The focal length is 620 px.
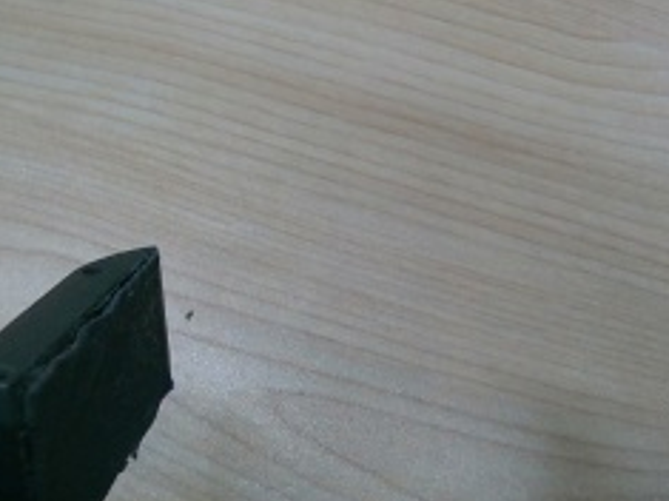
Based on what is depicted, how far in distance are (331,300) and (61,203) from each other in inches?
2.60

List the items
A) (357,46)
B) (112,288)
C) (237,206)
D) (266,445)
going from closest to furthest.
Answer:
(112,288)
(266,445)
(237,206)
(357,46)

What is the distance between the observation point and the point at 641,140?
0.151 metres

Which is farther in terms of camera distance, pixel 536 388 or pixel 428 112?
pixel 428 112

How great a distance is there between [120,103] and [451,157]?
0.275 feet

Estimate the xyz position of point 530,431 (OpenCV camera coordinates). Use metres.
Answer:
(0.037, 0.034, 0.116)

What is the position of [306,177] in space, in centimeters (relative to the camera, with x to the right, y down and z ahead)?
(-0.6, -1.7, 14.6)

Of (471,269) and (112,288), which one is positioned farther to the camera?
(471,269)

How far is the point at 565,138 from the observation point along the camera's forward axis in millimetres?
152

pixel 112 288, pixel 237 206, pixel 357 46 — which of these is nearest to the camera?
pixel 112 288

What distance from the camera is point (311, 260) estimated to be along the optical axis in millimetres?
135

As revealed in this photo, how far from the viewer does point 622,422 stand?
116mm

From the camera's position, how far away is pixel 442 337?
12.6 centimetres

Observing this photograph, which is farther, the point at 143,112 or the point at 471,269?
the point at 143,112

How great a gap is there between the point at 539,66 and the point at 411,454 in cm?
10.9

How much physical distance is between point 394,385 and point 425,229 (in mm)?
37

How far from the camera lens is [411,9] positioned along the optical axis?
0.577 feet

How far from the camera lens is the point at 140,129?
6.09 inches

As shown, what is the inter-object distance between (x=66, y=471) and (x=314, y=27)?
0.137 m

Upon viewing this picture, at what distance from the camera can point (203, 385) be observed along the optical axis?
12.2 centimetres

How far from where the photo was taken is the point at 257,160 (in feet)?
0.489

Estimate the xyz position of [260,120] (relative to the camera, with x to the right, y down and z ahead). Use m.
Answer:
(-0.018, -0.032, 0.155)

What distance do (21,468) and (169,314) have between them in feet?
0.223
